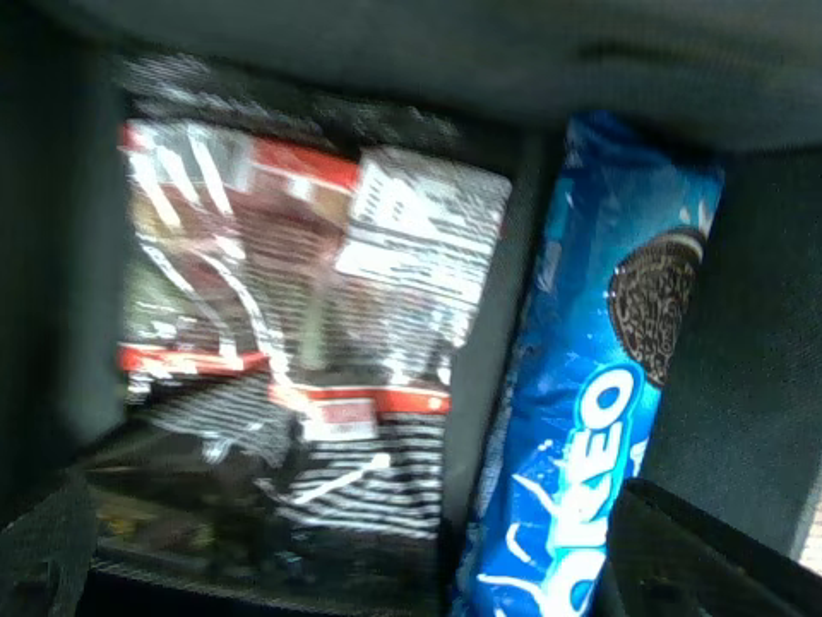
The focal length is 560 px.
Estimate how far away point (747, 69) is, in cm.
10.4
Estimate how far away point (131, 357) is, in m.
0.162
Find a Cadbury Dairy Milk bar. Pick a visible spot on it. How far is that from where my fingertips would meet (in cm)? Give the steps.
Where the fingertips would meet: pixel (341, 506), depth ≈ 9.5 cm
Cadbury Dairy Milk bar: pixel (634, 199), depth ≈ 14.2 cm
Ahead = object depth − fingertip depth = 14.2 − 9.5 = 4.7 cm
Right of the fingertips ≈ 7.5 cm
Down from the fingertips ≈ -6.2 cm
Total distance = √(ahead² + right² + down²) = √(4.7² + 7.5² + (-6.2)²) = 10.8 cm
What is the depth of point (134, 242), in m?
0.153
